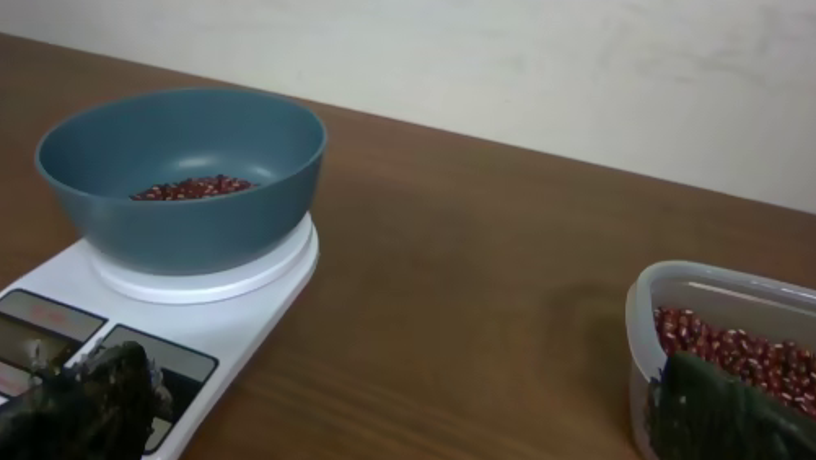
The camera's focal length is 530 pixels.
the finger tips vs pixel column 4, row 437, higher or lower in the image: higher
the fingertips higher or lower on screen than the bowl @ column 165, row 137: lower
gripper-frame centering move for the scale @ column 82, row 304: 193 mm to the left and 122 mm down
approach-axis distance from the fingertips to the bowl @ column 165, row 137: 299 mm
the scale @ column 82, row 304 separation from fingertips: 288 mm
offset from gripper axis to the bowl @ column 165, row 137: 185 mm to the left and 64 mm down
